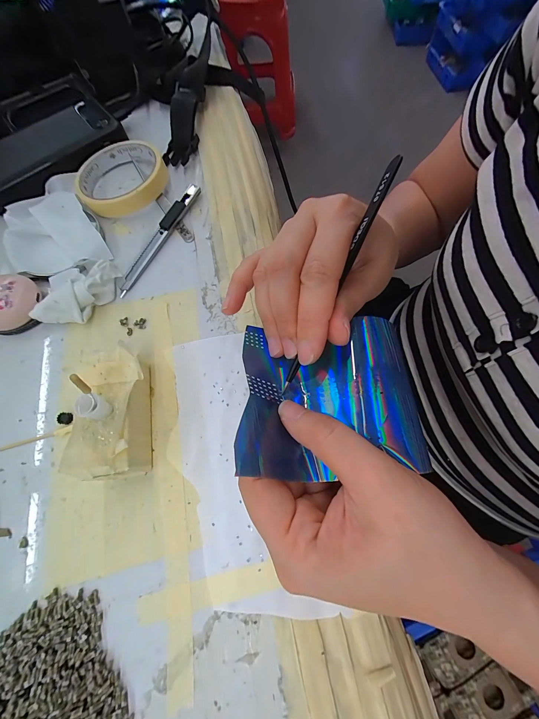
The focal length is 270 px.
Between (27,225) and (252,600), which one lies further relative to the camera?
(27,225)

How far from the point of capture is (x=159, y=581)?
6.50 inches

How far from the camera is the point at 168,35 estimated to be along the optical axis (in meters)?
0.346

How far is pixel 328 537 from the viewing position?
110 millimetres

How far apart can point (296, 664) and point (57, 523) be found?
168 mm

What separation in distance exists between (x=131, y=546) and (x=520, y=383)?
263mm

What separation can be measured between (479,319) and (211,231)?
23.2 cm

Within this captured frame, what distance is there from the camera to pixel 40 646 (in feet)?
0.496

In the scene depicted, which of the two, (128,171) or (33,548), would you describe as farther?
(128,171)

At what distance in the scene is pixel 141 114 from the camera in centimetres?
31.8

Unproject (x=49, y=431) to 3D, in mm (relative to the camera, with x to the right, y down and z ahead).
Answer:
(-161, 53, 197)

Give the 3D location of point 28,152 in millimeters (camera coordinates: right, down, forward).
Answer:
(-237, -203, 265)

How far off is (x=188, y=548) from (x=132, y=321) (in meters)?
0.173

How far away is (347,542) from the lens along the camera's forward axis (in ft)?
0.352

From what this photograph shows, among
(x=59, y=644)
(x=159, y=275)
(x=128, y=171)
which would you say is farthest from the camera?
(x=128, y=171)

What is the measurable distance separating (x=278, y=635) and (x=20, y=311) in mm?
289

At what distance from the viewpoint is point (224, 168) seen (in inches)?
10.99

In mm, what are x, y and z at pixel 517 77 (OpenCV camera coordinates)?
(158, -180, 172)

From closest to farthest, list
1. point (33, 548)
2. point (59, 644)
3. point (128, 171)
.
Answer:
point (59, 644)
point (33, 548)
point (128, 171)

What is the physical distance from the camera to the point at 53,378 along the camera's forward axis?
0.698 feet

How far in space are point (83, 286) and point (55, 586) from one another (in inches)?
8.06

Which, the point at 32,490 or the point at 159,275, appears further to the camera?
the point at 159,275

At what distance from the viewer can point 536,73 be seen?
0.527ft
